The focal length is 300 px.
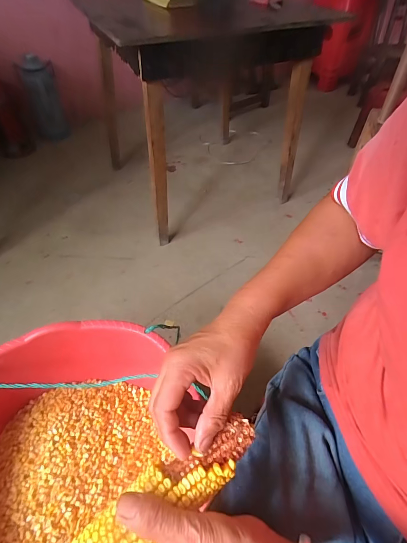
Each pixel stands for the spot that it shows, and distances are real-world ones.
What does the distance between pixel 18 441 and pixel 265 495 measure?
21.64 inches

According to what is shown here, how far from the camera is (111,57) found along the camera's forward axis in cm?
91.8

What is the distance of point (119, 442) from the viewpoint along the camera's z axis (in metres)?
0.64

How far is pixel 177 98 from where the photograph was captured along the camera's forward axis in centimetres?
172.6

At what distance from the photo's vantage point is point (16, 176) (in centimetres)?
137.9

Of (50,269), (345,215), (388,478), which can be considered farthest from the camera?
(50,269)

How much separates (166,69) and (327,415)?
2.831ft

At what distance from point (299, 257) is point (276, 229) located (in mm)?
950

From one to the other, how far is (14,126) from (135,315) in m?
1.06

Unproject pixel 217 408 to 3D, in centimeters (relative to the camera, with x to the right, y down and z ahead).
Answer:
(1.3, 12.0, 26.7)

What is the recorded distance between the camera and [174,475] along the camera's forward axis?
0.26 metres

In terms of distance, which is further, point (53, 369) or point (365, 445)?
point (53, 369)

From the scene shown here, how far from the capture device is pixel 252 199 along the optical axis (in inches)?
53.72

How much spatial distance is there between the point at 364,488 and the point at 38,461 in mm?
562

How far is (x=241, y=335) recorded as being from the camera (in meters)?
0.28

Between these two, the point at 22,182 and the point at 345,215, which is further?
the point at 22,182

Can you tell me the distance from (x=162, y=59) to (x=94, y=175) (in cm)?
78.3

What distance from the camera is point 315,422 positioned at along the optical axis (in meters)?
0.33

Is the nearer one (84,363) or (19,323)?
(84,363)

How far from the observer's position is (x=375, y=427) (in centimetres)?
27.7

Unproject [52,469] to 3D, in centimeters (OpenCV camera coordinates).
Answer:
(-27.8, 36.4, 56.9)

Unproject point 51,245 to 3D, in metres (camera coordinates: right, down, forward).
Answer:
(-0.558, -0.095, 1.115)

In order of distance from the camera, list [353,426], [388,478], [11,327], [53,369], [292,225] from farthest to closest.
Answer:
[292,225] → [11,327] → [53,369] → [353,426] → [388,478]
